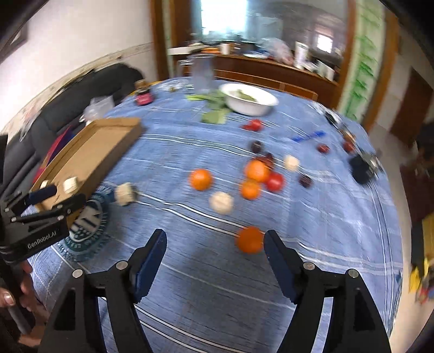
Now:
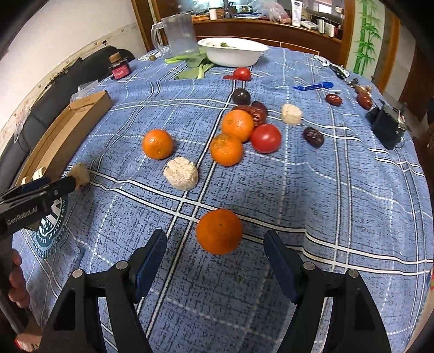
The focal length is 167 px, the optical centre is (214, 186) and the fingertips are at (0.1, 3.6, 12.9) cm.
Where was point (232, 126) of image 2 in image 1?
[252, 173]
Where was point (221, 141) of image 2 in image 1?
[245, 182]
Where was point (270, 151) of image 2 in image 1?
[276, 190]
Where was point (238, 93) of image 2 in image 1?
[254, 144]
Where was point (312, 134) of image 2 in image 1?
[304, 179]
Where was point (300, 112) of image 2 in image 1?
[298, 161]
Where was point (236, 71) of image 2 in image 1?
[252, 122]
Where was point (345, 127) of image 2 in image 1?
[330, 172]
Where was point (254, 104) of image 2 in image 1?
[266, 155]
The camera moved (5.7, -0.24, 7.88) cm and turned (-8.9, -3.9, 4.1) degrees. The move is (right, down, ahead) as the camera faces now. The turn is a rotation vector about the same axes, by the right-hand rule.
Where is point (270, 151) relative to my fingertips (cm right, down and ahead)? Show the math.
Same point in image 1: (276, 190)
Lens distortion: too large to triangulate
Estimated depth ≈ 15.8 cm
Right of the camera ≈ 5.6 cm
Down from the camera ≈ -3.6 cm
Offset = (right, down, depth) - fingertips = (5.6, -3.6, 15.8) - (0.1, 3.6, 12.9) = (5.5, -7.2, 2.9) cm
Between the fingers? no
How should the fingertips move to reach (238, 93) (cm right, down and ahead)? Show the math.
Same point in image 1: (254, 144)
Lens distortion: large, but it mostly cancels out here
With the camera's turn undone = (254, 144) rotated by (8.9, 3.9, -4.1) degrees = (265, 110)
Parallax in x = 265 - 238 = 27 px
Pixels from centre = 265 - 214 = 51 px
Depth = (focal length * move right - pixels from centre * move ahead) / parallax = (167 * 5.7 - 51 * 7.88) / 27 = (951.9 - 401.88) / 27 = 550.02 / 27 = 20.4 cm
Right of the camera ≈ 3.3 cm
Down from the camera ≈ -12.9 cm
Offset = (right, down, depth) - fingertips = (3.3, -12.9, 20.4) - (0.1, 3.6, 12.9) = (3.2, -16.5, 7.5) cm
Between the fingers? no
